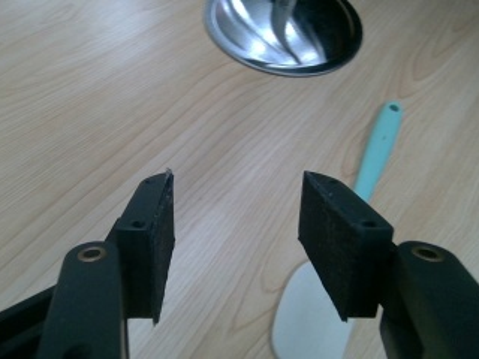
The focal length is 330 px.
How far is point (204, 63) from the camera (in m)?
0.272
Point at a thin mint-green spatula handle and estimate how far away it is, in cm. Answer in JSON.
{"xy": [385, 130], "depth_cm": 23.8}
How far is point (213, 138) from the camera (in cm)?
23.7
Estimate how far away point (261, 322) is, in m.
0.179
